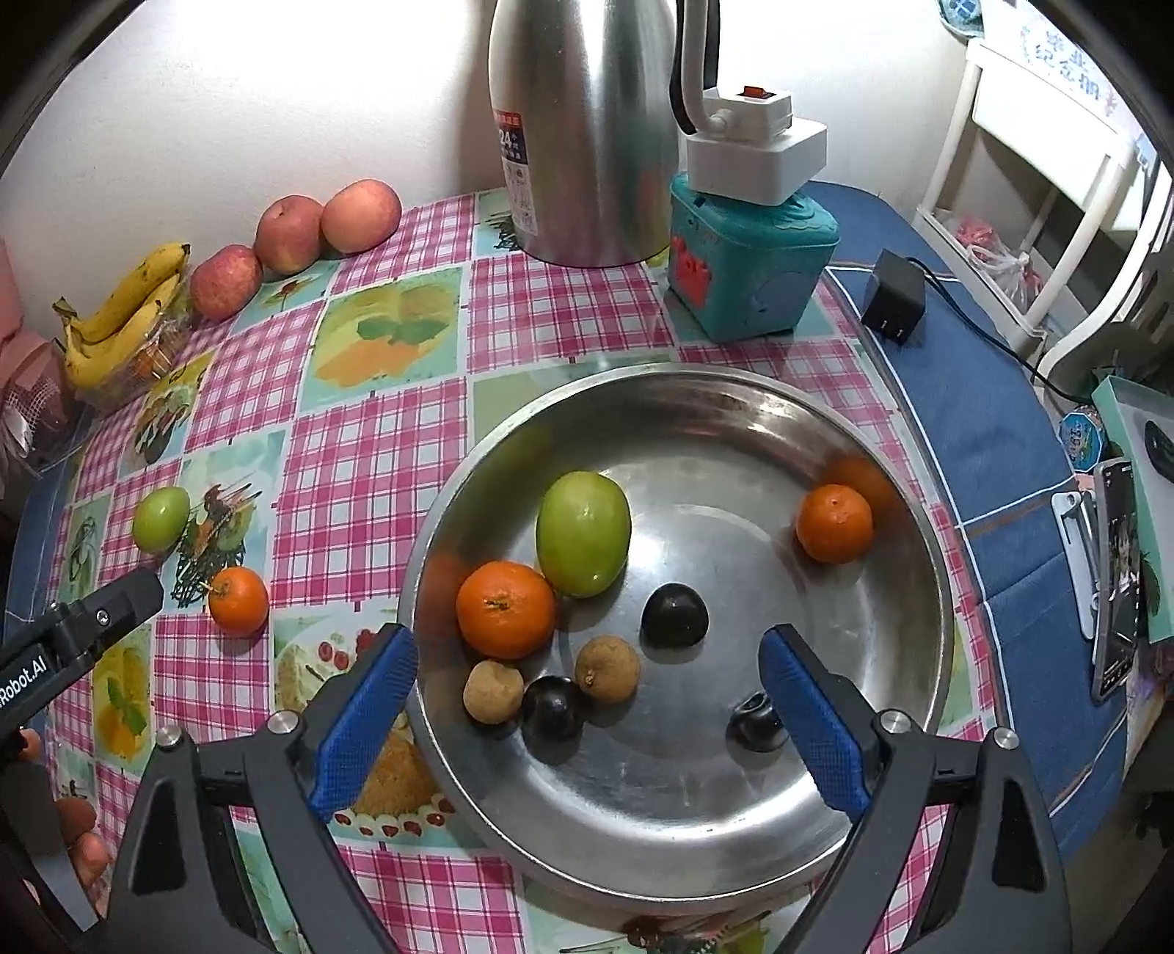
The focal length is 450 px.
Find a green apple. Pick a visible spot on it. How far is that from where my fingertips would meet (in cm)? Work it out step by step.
Where the fingertips would meet: pixel (589, 628), depth ≈ 12.9 cm
Green apple: pixel (585, 518), depth ≈ 17.1 cm
Ahead = object depth - fingertip depth = 17.1 - 12.9 = 4.2 cm
Right of the fingertips ≈ -0.1 cm
Down from the fingertips ≈ -3.1 cm
Straight-line distance = √(ahead² + right² + down²) = √(4.2² + (-0.1)² + (-3.1)²) = 5.2 cm
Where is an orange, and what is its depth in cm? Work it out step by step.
Location: (507, 601)
Edges: (455, 607), (554, 613)
Apparent size = √((554 - 455)² + (613 - 607)²) = 99 px
True size ≈ 3.8 cm
Distance = focal length · true size / apparent size = 450 · 3.8 / 99 = 17.3 cm
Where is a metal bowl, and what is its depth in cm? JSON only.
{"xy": [654, 813], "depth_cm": 15.4}
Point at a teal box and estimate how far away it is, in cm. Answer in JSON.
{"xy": [743, 263], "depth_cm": 19.2}
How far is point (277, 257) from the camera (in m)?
0.295
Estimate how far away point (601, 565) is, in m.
0.171
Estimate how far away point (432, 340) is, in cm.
26.3
